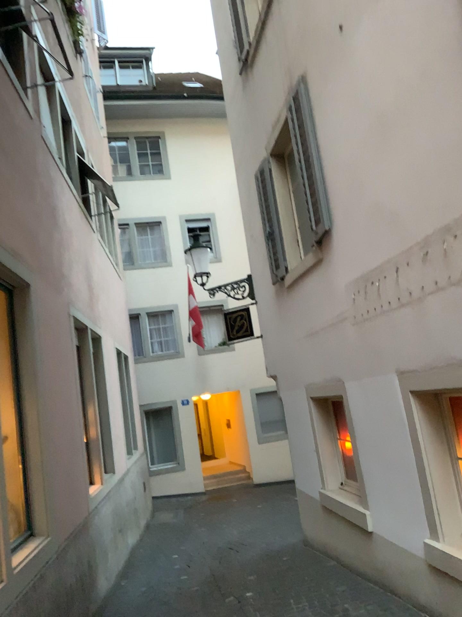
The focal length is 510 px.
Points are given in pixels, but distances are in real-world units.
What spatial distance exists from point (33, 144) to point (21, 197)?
0.76 meters

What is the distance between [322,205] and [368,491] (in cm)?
262

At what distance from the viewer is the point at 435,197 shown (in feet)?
9.95

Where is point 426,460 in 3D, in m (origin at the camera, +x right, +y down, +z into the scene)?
(1.37, 1.10, 3.58)

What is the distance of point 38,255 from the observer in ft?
15.5

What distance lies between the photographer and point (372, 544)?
454 cm

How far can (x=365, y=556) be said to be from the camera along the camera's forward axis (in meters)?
4.72

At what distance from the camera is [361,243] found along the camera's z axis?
4.12 m

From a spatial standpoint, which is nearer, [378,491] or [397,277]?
[397,277]

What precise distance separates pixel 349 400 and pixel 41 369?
9.09 ft

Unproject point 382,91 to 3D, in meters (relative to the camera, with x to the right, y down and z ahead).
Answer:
(1.04, -1.43, 3.51)

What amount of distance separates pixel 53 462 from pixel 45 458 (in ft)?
0.52

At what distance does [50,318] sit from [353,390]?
9.45 ft

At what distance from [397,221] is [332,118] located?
1.39 m

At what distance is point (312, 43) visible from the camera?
15.6 ft

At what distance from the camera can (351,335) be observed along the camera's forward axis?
4488 millimetres

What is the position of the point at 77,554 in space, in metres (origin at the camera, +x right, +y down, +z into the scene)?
(-1.35, 2.22, 4.53)

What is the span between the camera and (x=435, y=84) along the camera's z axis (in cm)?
291

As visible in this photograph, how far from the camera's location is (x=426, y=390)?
350 centimetres
